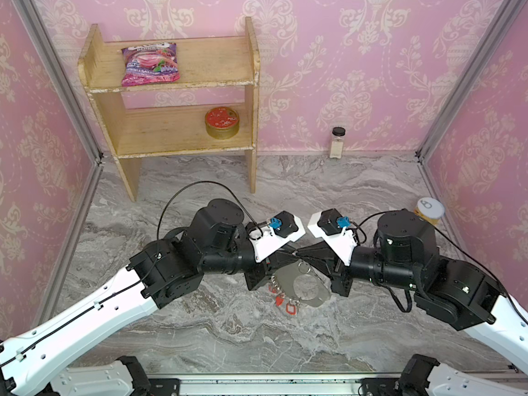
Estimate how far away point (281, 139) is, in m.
1.23
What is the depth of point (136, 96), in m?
1.09
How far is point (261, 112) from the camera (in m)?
1.14
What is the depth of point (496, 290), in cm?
45.3
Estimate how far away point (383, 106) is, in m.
1.12
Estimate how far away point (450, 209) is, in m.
1.12
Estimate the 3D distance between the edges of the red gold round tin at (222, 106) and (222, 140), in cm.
10.5
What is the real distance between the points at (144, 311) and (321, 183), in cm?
82.2
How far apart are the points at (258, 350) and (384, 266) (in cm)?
43.4
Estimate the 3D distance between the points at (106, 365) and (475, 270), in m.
0.62
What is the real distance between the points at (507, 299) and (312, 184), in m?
0.73
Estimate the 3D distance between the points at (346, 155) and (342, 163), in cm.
4.8
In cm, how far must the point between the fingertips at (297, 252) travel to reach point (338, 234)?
12.9
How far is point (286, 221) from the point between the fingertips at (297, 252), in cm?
14.0
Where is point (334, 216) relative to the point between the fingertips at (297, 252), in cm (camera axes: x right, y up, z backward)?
3.8, 7.8, 11.0
